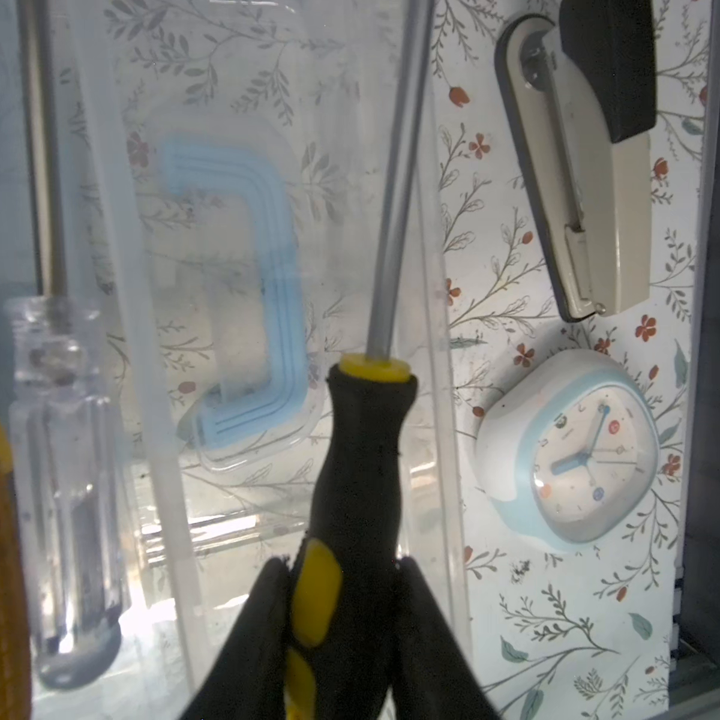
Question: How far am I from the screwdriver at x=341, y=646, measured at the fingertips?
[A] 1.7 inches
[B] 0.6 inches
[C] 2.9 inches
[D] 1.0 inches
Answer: B

